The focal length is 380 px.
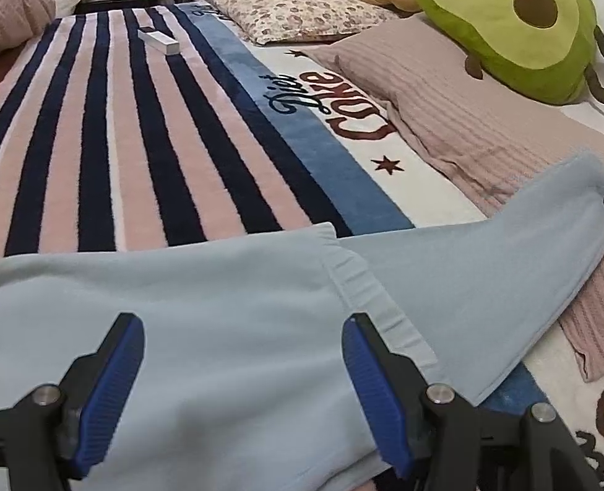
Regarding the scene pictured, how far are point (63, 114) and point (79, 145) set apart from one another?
97mm

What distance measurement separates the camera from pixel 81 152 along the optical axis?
0.352 m

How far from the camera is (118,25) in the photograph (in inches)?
28.65

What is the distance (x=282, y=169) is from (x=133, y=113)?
215mm

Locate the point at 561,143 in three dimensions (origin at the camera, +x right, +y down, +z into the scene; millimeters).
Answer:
(344, -121, 397)

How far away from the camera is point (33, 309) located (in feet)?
0.612

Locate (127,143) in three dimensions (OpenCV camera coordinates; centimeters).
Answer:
(-19.2, -11.3, 37.9)

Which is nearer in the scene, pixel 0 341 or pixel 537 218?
pixel 0 341

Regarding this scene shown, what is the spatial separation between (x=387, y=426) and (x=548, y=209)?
34.0cm

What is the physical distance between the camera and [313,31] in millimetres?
711

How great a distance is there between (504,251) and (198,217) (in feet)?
0.913

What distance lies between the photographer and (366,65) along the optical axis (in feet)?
1.831

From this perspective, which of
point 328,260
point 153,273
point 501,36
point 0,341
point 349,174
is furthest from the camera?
point 501,36

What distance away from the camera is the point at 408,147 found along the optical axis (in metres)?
0.462

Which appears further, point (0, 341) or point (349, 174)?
point (349, 174)

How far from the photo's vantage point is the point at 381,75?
531 mm

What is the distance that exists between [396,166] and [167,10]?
2.839ft

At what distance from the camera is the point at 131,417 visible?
151 millimetres

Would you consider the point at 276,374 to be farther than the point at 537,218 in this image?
No

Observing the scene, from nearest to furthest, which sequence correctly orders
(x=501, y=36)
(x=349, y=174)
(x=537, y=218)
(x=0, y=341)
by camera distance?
1. (x=0, y=341)
2. (x=537, y=218)
3. (x=349, y=174)
4. (x=501, y=36)

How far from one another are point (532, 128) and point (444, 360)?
356mm

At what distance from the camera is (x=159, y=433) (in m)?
0.149

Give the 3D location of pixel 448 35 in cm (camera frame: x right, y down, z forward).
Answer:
(28.0, -36.6, 57.3)
